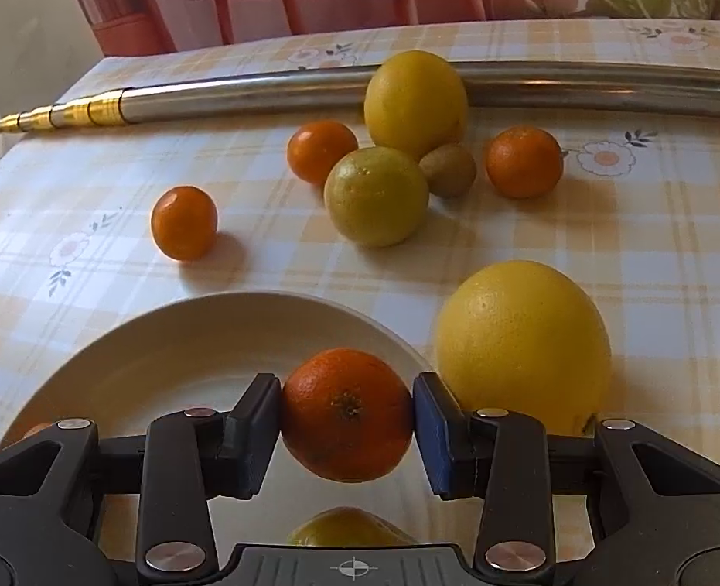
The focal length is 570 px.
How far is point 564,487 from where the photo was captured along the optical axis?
87 mm

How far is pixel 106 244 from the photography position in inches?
13.01

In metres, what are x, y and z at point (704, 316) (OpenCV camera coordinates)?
(0.139, 0.012, 0.204)

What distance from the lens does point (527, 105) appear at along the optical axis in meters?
0.309

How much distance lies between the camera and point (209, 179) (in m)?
0.347

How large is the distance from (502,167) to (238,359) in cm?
14.7

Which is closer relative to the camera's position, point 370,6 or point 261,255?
point 261,255

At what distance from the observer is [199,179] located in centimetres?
34.9

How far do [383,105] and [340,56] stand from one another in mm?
173

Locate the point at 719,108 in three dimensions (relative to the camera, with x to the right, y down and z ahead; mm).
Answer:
(201, -98, 264)

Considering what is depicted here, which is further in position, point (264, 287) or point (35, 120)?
point (35, 120)

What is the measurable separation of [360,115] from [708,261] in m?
0.224

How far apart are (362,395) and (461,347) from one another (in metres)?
0.058

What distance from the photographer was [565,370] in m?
0.160

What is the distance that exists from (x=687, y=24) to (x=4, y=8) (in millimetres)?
1266

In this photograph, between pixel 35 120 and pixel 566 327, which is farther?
pixel 35 120

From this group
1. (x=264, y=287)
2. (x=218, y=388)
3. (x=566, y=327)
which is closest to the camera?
(x=566, y=327)

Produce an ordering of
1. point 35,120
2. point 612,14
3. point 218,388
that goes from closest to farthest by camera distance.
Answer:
point 218,388 < point 35,120 < point 612,14

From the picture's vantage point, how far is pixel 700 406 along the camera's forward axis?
0.181 m

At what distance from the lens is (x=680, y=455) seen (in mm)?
78

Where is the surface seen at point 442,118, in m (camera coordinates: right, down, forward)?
(0.041, -0.086, 0.275)

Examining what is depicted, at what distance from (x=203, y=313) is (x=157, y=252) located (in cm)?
9.7

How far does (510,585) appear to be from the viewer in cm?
5.6
